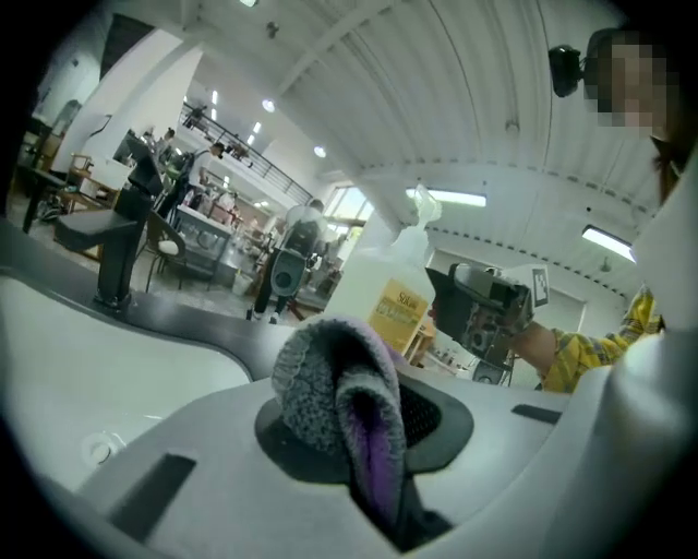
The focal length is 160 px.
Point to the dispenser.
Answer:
(366, 268)

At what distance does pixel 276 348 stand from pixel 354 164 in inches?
132.52

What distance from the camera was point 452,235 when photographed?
356.1 cm

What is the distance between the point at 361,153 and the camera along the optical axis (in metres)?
2.504

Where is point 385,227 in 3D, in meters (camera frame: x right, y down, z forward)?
(0.885, -1.507, 4.688)

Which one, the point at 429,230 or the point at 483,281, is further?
the point at 429,230

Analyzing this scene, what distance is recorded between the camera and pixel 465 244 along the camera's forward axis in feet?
11.008

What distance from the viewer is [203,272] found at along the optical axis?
171.1cm

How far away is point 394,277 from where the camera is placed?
14.3 cm

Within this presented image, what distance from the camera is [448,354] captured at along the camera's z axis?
276.9cm

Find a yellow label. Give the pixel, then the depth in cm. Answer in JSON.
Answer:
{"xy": [400, 314], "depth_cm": 15.6}

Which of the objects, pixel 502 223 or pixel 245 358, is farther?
pixel 502 223

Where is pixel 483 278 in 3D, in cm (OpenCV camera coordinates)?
(13.4, 0.0, 14.8)

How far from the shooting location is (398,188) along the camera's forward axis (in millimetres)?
3010

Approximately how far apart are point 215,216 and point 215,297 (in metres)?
2.067

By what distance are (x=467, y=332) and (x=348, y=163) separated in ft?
10.928

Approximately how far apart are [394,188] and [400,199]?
1.204 ft

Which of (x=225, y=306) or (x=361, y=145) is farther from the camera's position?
(x=361, y=145)

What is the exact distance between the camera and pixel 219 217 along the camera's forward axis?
269.1 cm
